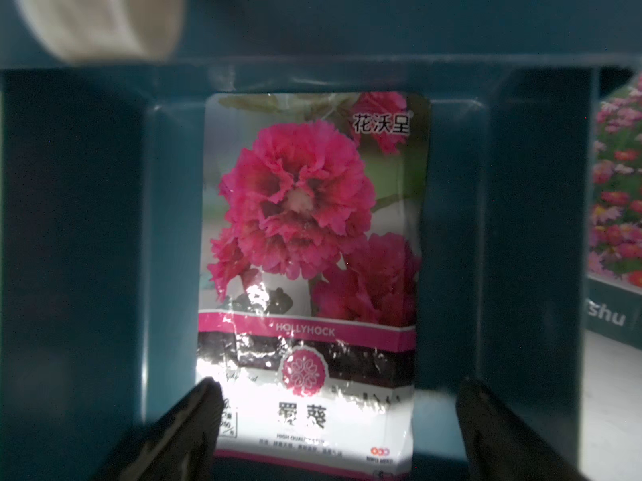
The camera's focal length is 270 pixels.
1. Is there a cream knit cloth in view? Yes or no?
no
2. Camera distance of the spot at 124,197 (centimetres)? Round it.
14 cm
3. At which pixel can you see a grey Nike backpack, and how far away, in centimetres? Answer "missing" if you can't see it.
missing
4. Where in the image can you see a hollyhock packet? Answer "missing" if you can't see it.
308,233
